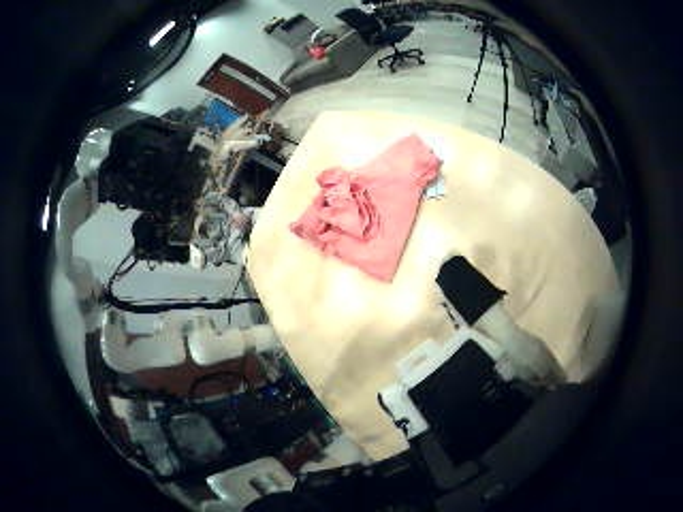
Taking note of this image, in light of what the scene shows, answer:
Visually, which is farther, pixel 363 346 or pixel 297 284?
pixel 297 284

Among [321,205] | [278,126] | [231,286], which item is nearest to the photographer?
[321,205]

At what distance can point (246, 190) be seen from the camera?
6.052ft

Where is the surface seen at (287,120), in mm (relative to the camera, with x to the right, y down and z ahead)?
(-1021, -2694, 2618)

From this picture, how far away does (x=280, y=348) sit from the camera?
1.661 ft

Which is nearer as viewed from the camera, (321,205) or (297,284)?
(321,205)

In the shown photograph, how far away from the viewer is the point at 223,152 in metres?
0.136

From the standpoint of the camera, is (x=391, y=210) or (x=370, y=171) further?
(x=370, y=171)

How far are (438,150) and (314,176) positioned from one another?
36.3cm

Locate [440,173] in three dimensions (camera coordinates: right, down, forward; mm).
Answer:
(208, -156, 266)

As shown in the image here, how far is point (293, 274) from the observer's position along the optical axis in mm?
477

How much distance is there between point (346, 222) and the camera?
1.032 ft

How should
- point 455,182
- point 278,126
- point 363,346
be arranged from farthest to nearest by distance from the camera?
point 278,126 > point 363,346 > point 455,182

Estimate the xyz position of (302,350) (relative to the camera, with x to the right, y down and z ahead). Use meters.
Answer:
(-0.100, 0.285, 0.411)

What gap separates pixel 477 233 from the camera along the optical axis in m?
0.218

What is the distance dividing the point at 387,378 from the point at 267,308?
0.451m

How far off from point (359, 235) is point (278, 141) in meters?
2.908

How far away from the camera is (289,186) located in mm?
569

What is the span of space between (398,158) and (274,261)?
19.36 inches

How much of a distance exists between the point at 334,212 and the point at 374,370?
0.345 m

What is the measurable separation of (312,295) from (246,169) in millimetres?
2147

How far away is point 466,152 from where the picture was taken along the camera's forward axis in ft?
0.766

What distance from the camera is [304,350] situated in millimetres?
406
